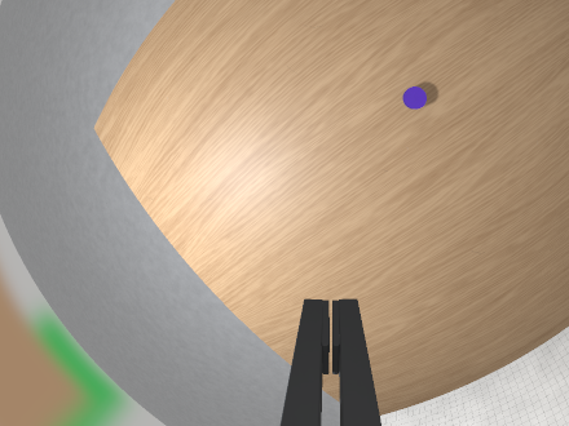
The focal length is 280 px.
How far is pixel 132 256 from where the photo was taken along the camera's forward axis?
161.2 centimetres

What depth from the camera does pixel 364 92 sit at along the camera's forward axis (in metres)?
0.306

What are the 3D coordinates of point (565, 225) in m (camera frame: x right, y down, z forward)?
(0.422, 0.024, 0.262)

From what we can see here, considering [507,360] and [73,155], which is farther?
[73,155]

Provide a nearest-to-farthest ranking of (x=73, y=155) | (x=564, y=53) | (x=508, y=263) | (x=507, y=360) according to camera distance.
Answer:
1. (x=564, y=53)
2. (x=508, y=263)
3. (x=507, y=360)
4. (x=73, y=155)

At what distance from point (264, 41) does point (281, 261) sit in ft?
1.053

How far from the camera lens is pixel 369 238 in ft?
1.215

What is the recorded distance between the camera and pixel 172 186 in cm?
44.4

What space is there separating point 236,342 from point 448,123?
167.7 centimetres

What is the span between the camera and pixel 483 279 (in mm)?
337

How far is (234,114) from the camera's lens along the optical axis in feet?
1.204

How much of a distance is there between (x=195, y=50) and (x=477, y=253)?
1.682 feet

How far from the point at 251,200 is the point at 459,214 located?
0.971 ft

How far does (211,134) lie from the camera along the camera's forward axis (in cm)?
38.9

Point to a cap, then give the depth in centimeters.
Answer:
(414, 97), 27.4 centimeters

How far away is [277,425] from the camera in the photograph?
1.947m

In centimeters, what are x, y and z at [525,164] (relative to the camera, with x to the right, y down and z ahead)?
(31.7, -6.4, 26.3)
